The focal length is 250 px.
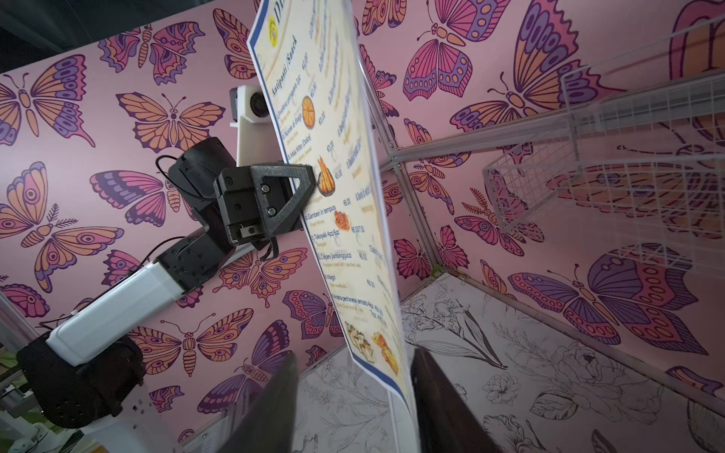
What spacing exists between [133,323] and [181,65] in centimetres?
60.4

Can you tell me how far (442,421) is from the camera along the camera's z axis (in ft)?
0.224

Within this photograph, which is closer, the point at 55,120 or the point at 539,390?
the point at 539,390

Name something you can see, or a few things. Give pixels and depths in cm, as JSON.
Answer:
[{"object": "narrow rack", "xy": [588, 176], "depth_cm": 38.3}, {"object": "sheet", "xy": [338, 197], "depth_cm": 17.7}]

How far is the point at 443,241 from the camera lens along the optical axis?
84.8cm

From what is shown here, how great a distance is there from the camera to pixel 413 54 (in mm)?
559

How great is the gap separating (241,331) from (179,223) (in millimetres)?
333

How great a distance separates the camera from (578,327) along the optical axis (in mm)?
532

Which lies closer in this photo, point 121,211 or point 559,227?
point 559,227

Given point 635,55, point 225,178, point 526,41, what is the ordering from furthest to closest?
point 526,41 → point 635,55 → point 225,178

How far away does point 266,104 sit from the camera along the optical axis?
25.2cm

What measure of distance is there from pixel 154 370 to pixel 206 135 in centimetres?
61.1

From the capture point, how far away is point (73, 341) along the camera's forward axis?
0.952 ft

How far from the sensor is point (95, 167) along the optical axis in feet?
1.926

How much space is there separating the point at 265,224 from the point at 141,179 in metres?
0.606

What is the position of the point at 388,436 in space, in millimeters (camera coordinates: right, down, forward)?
(51, 384, 508)

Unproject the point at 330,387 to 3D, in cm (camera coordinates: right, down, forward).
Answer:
(-8.4, 39.3, 67.3)

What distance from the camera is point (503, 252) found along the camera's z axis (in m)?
0.624
